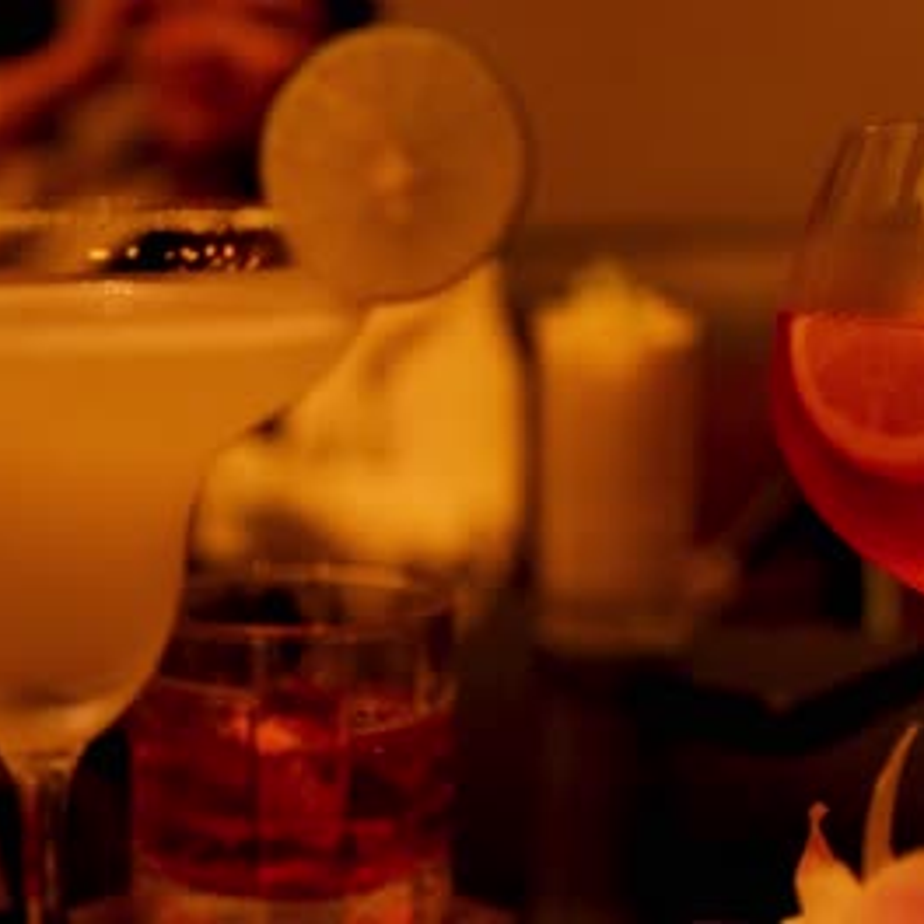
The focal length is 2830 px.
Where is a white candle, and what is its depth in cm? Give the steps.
Position in the image: (614, 460)
Edges: (614, 645), (617, 267)
Size in pixels = sqrt((617 - 614)^2 + (645 - 267)^2) = 378 px
Real size: about 11.8 cm
Distance from the camera = focal length * real size / size in pixels = 2830 * 11.8 / 378 = 88.3 cm
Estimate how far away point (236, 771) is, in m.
0.586
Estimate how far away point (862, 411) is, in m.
0.549
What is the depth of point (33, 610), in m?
0.520
